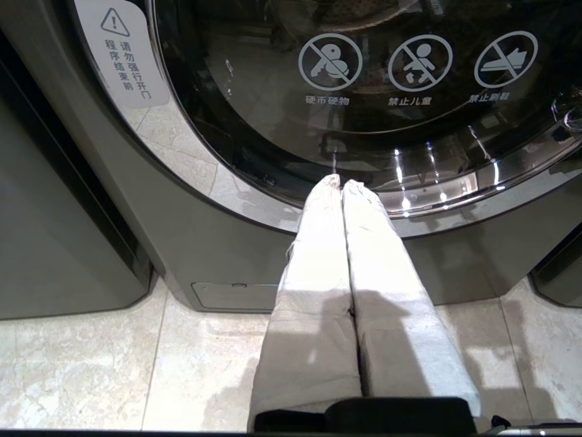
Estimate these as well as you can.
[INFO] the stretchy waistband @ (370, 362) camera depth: not in view
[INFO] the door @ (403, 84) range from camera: 14.0 inches
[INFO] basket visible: no
